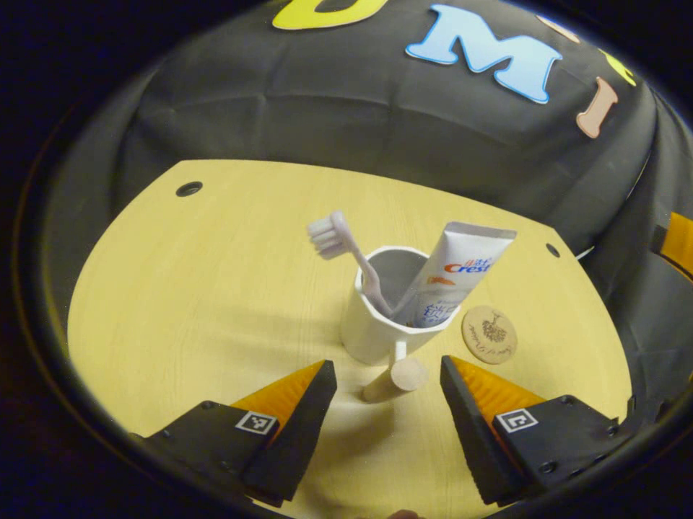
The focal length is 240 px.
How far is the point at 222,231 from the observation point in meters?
0.295

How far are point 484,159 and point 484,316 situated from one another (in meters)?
0.476

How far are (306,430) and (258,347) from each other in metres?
0.140

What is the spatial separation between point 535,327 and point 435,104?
0.536 meters

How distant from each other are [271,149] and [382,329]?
1.884 ft

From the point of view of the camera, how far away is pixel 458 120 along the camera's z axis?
389 millimetres

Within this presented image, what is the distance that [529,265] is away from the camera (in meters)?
0.365

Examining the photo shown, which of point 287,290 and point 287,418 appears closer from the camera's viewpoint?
point 287,418

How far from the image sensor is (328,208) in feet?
1.213

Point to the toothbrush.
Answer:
[369, 273]

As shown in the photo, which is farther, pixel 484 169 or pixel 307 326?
pixel 484 169

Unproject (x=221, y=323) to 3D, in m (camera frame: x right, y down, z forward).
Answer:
(-0.131, 0.071, 0.205)

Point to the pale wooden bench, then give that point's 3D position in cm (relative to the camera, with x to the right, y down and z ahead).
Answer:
(208, 303), at (-15.3, 5.2, 21.7)

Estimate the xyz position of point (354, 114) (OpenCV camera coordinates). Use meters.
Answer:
(0.003, -0.366, 0.421)

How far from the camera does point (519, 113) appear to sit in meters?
0.333

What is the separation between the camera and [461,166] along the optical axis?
19.51 inches

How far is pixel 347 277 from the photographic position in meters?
0.274

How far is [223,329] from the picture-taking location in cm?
20.0

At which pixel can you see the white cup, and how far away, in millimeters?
[375,334], 145 millimeters

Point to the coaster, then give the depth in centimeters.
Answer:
[489,334], 23.9 centimeters
